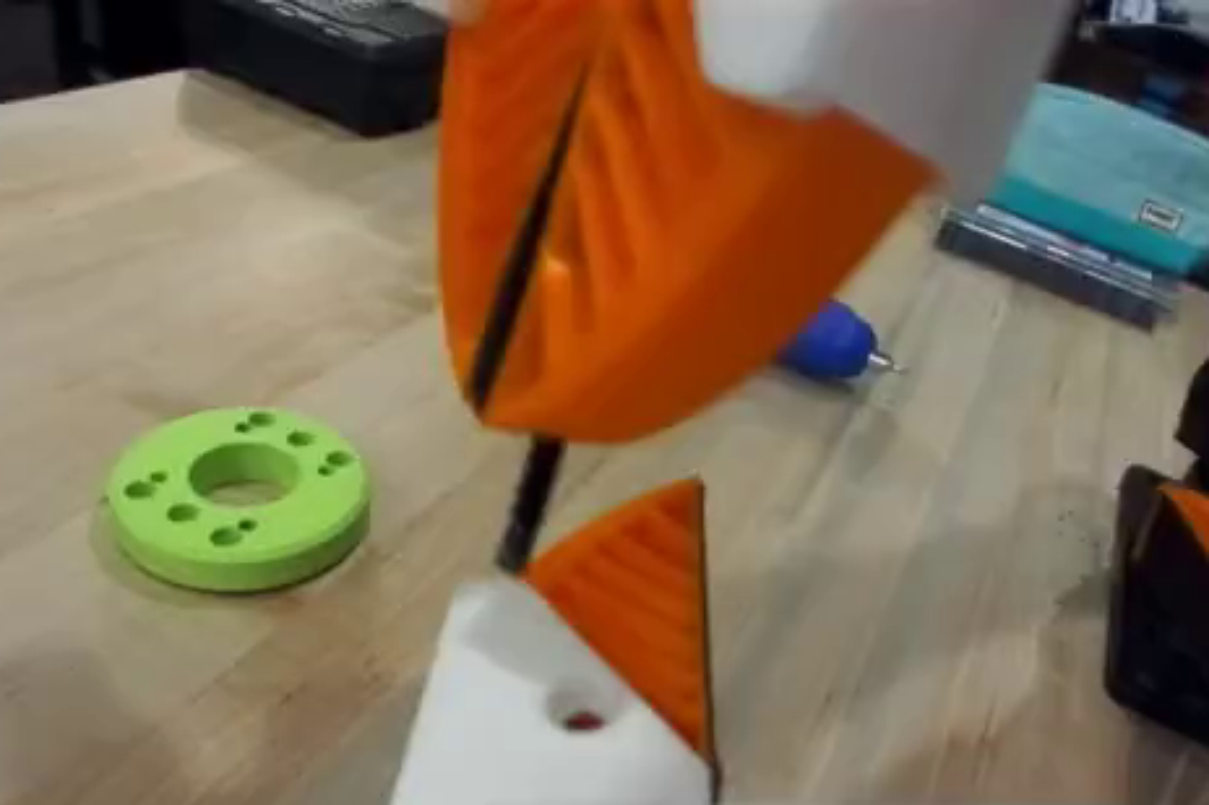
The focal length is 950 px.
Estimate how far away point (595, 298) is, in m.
0.103
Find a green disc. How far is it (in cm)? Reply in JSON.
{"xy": [235, 491], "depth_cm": 37.4}
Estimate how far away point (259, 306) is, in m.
0.480
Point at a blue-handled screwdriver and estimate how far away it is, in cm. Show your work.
Location: (832, 353)
Edges: (824, 379), (872, 327)
Span in the image = √((872 − 824)² + (379 − 327)²) = 71 px
Real span ≈ 4.0 cm
Distance from the camera = focal length × real span ÷ span in the image = 950 × 4.0 ÷ 71 = 53.5 cm
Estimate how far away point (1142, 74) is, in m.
1.556
